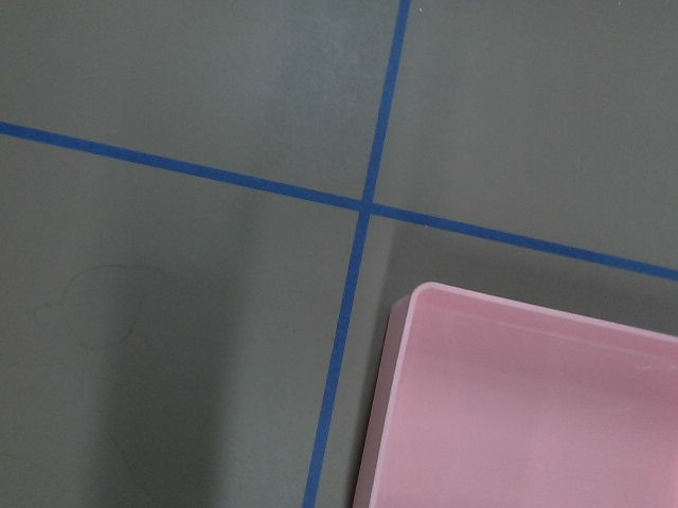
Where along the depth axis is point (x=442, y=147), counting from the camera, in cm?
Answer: 44.9 cm.
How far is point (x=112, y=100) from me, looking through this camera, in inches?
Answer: 16.6 in.
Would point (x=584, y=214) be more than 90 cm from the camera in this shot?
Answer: No.
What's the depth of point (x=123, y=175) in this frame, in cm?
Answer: 41.7 cm.
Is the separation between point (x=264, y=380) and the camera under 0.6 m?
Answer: Yes.
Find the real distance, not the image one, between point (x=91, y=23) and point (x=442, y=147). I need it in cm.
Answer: 32.9 cm.
